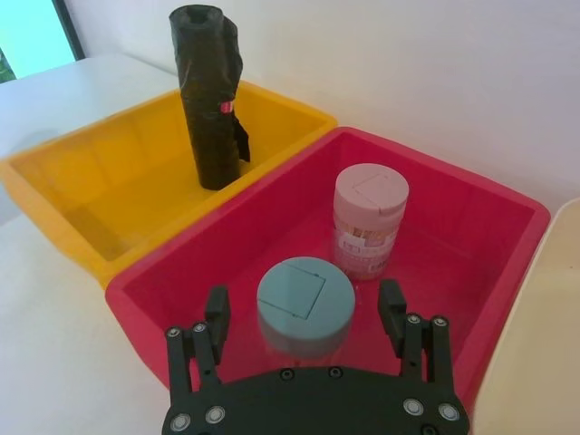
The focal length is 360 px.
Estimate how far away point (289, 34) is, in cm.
40.0
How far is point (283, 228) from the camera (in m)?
0.307
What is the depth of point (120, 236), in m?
0.320
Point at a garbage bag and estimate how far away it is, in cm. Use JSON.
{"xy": [208, 58], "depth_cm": 26.8}
